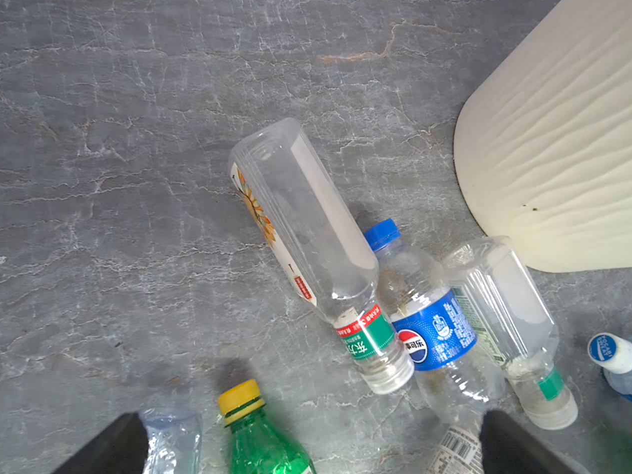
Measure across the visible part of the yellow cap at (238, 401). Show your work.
True size ≈ 2.9 cm
Opposite edges: (221, 411), (259, 391)
Size in the image = √((259 − 221)² + (411 − 391)²) = 43 px
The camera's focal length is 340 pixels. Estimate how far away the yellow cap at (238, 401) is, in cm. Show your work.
Depth = focal length × true size / size in the image = 340 × 2.9 / 43 = 22.9 cm
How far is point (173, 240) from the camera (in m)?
0.276
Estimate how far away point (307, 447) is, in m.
0.270
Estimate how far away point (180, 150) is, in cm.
29.2
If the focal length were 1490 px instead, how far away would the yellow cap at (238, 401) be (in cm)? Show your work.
Depth = focal length × true size / size in the image = 1490 × 2.9 / 43 = 100.5 cm
